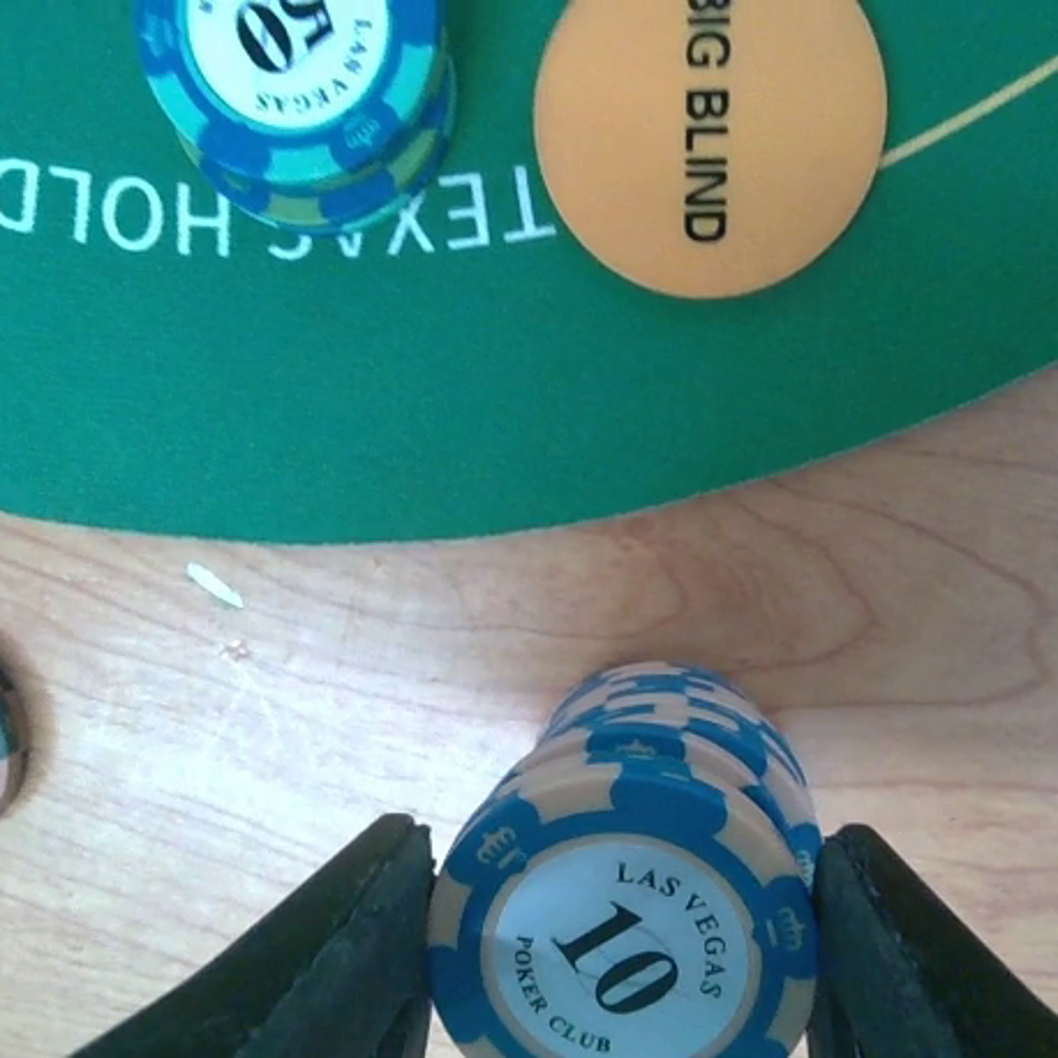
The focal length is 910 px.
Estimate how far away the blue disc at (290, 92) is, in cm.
12.0
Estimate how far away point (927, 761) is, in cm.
14.3
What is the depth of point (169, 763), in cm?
15.0
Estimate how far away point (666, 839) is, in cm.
8.8
